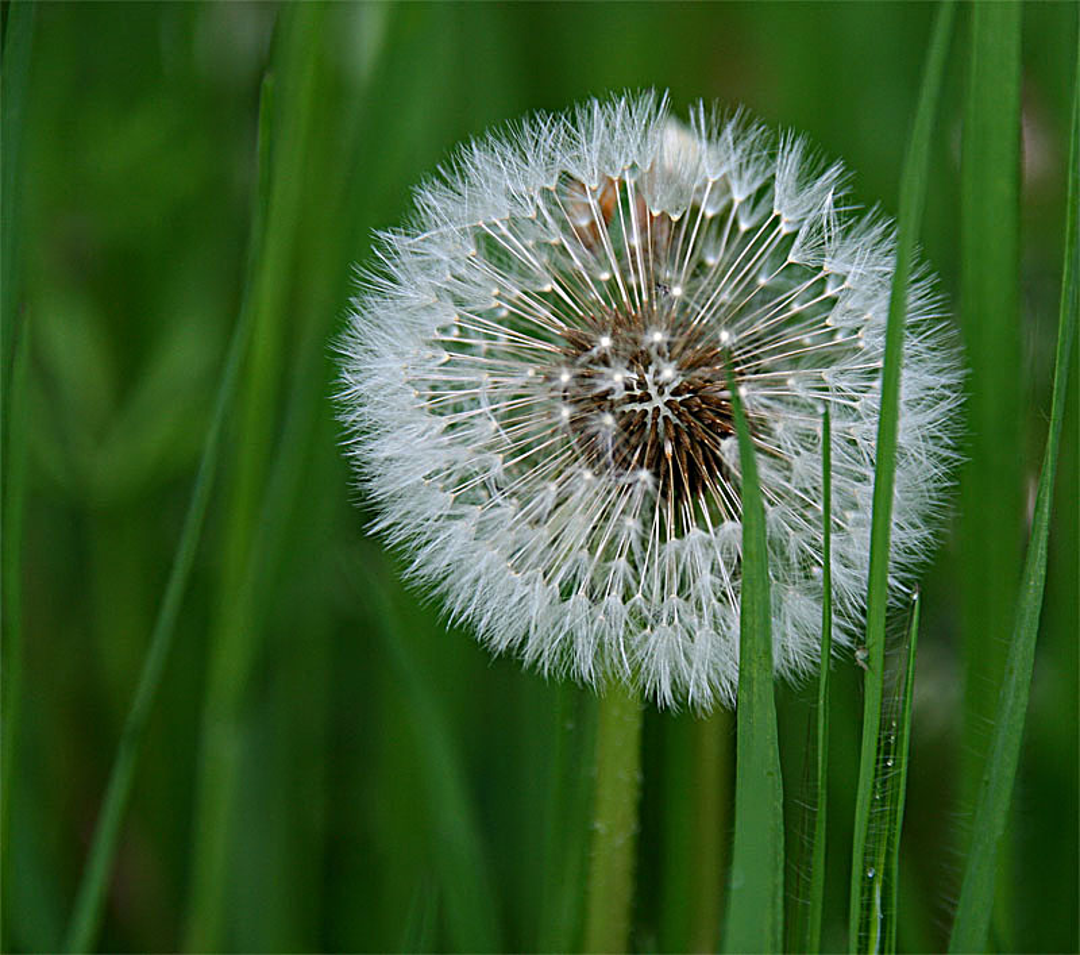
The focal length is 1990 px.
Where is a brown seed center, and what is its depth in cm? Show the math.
Location: (650, 403)
Edges: (589, 331), (728, 496)
Span in the image = sqrt((728 - 589)^2 + (496 - 331)^2) = 216 px
Physical span: about 1.5 cm
Distance from the camera = focal length * physical span / span in the image = 1990 * 1.5 / 216 = 13.8 cm
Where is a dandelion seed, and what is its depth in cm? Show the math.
Location: (637, 392)
Edges: (384, 268), (929, 538)
Span in the image = sqrt((929 - 384)^2 + (538 - 268)^2) = 608 px
Physical span: about 4.4 cm
Distance from the camera = focal length * physical span / span in the image = 1990 * 4.4 / 608 = 14.4 cm
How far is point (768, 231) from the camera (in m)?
0.148
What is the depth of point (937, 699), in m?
0.181
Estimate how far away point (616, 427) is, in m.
0.139
